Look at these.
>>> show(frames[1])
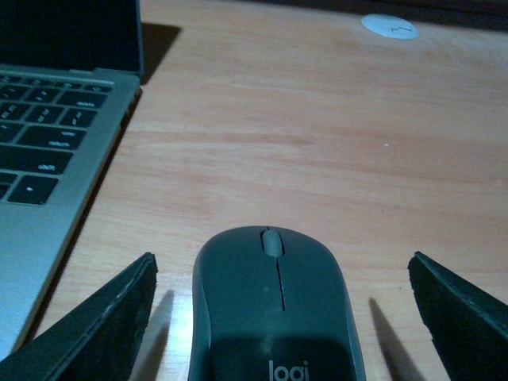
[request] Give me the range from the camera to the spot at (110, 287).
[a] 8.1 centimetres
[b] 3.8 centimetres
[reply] a
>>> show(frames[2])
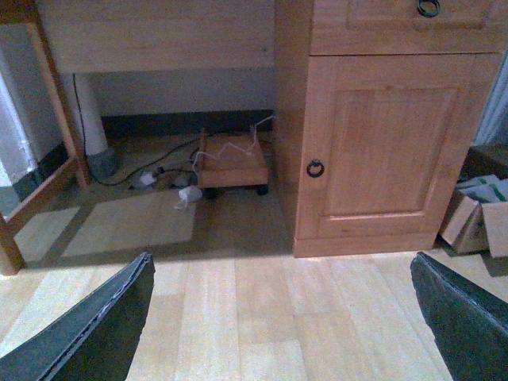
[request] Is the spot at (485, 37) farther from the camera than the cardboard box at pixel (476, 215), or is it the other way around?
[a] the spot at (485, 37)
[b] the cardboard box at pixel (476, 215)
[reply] b
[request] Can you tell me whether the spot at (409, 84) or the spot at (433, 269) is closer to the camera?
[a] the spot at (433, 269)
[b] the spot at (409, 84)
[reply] a
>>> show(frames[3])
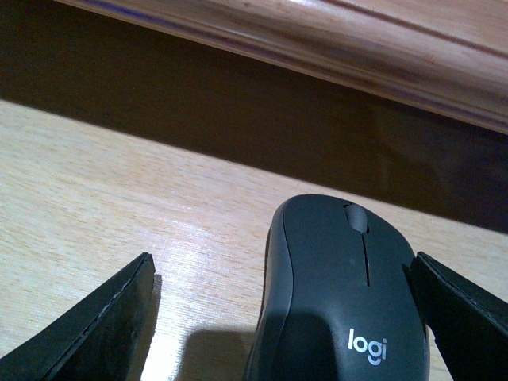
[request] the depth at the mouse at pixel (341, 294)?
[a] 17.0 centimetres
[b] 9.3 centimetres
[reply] b
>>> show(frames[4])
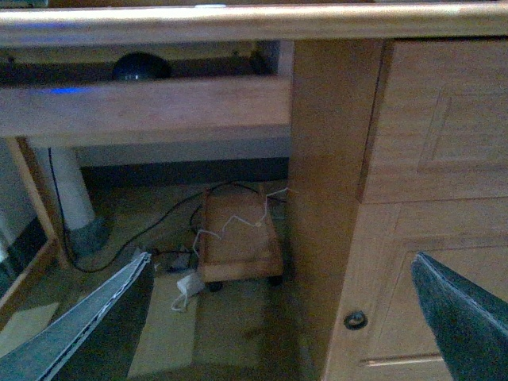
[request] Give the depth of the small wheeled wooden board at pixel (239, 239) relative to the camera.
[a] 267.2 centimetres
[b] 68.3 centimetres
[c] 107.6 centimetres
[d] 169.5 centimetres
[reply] c
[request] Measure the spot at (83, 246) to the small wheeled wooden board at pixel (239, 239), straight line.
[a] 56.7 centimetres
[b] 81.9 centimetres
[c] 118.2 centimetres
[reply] a
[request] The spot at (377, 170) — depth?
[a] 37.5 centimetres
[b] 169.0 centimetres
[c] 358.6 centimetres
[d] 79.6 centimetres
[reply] a
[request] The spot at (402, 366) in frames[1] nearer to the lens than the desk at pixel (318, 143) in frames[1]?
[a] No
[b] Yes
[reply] b
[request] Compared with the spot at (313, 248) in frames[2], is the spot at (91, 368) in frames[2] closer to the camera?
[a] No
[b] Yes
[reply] b
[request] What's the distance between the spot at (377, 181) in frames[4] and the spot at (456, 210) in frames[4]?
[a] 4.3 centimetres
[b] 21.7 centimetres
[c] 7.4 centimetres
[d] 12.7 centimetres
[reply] d
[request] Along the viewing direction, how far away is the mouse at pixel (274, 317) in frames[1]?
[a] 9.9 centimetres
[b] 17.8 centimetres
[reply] a
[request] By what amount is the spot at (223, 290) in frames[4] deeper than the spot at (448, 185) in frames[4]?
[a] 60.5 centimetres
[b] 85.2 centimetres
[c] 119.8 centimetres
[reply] a
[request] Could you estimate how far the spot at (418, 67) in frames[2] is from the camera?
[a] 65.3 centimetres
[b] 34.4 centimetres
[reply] a
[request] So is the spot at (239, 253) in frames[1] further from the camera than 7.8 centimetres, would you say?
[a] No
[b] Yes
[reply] b
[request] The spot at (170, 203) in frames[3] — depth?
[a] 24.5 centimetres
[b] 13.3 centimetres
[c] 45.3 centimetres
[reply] b
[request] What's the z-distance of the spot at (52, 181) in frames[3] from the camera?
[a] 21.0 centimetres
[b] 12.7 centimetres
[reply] b
